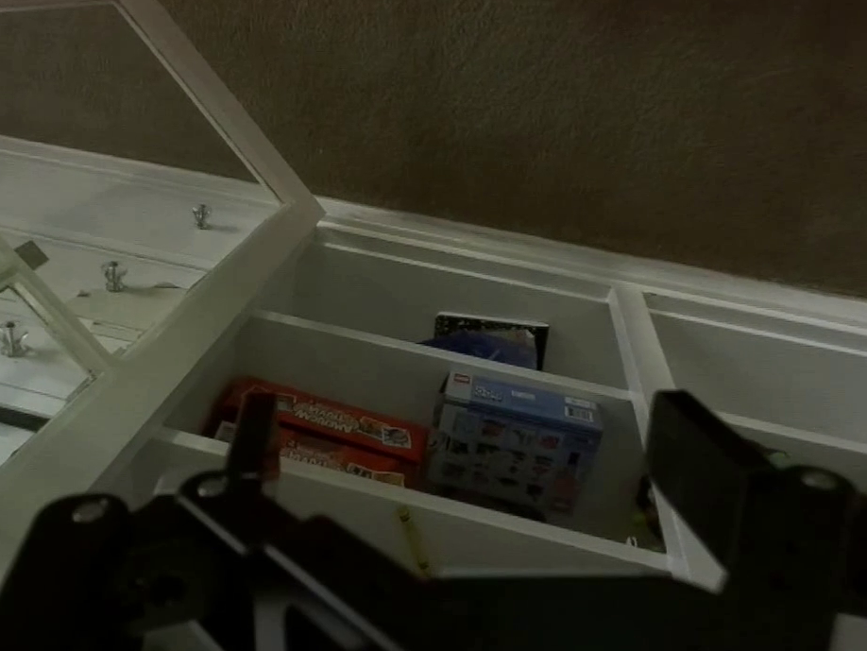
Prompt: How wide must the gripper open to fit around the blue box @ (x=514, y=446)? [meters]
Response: about 0.193 meters

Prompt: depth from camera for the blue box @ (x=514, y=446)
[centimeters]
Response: about 86.5 centimeters

